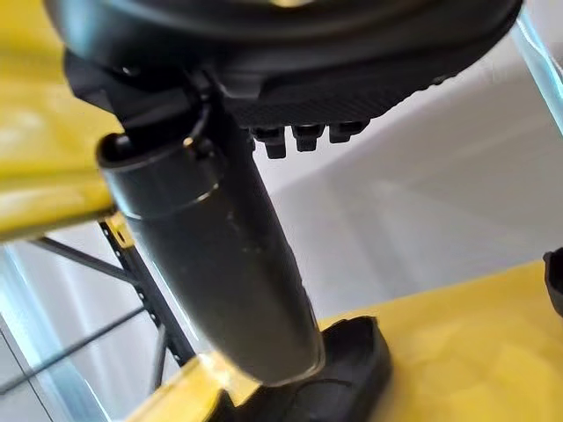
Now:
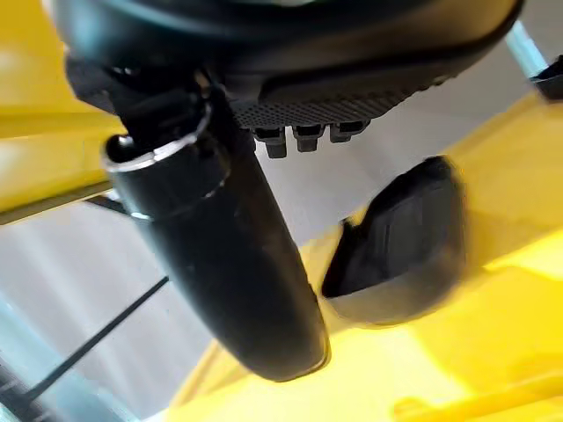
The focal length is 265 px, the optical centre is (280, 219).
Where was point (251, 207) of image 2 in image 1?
on the gripper
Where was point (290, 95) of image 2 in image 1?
on the gripper
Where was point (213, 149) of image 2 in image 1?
on the gripper
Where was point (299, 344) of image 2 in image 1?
on the gripper
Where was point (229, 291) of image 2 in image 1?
on the gripper
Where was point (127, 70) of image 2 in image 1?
on the gripper
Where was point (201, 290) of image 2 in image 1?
on the gripper
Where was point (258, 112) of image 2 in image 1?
on the gripper
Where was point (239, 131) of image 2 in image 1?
on the gripper
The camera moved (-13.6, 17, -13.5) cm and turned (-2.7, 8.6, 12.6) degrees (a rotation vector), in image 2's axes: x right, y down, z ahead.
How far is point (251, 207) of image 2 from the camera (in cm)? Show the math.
Match in image 1: it moves with the camera, so can't triangulate
Estimated depth ≈ 7.3 cm
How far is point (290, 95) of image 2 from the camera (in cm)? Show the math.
Match in image 1: it moves with the camera, so can't triangulate
Estimated depth ≈ 6.0 cm
